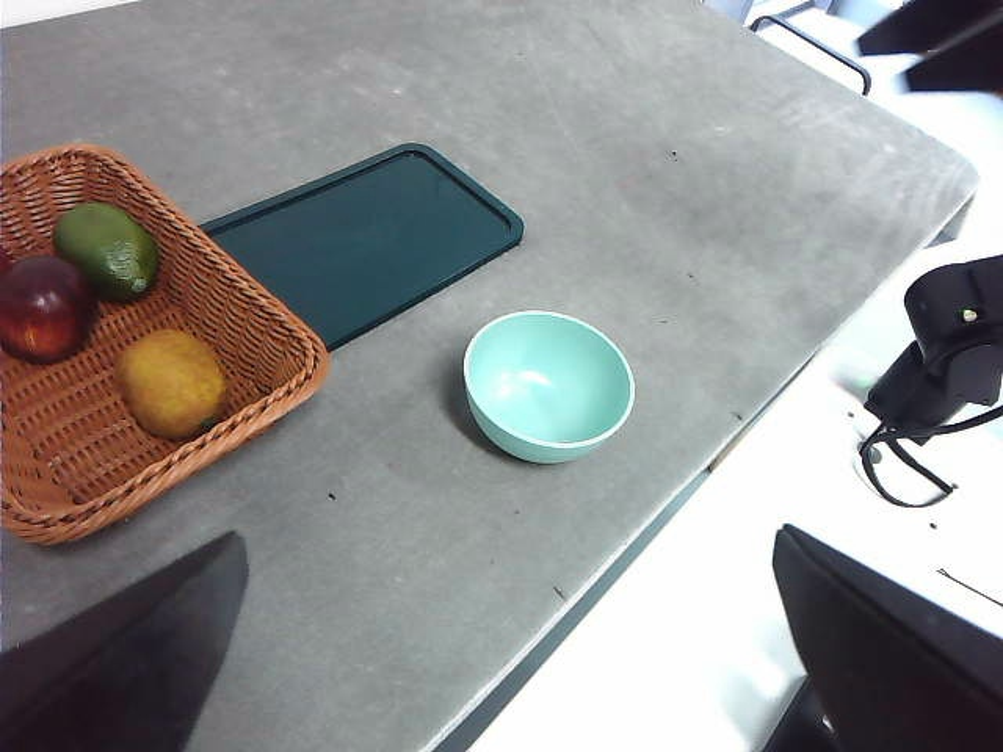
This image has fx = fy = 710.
(1) Please tell me whether the dark red fruit at (43,307) or the counter at (659,174) is farther from the camera.
Solution: The counter
(2) What's the green fruit at (108,253)'s width?
Solution: About 4.9 cm
(3) Distance from the counter at (659,174) to the dark red fruit at (43,307)?
Solution: About 57.5 cm
(4) How long is it, the green fruit at (108,253)?
Solution: About 7.3 cm
